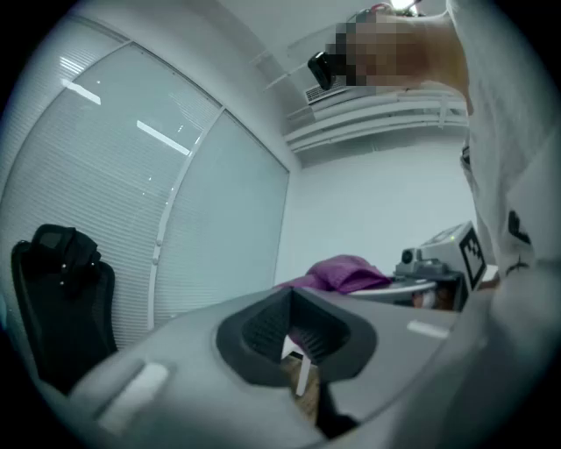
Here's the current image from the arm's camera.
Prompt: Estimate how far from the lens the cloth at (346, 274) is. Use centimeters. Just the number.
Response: 10.1

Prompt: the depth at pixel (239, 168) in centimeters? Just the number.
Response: 113.3

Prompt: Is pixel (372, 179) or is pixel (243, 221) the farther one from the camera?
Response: pixel (372, 179)

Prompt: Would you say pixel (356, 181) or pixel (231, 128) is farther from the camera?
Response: pixel (356, 181)

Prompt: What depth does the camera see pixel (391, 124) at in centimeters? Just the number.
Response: 111.5

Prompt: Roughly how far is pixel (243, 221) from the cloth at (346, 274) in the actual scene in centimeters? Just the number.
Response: 113.0

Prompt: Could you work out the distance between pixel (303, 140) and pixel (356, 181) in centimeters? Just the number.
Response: 93.1

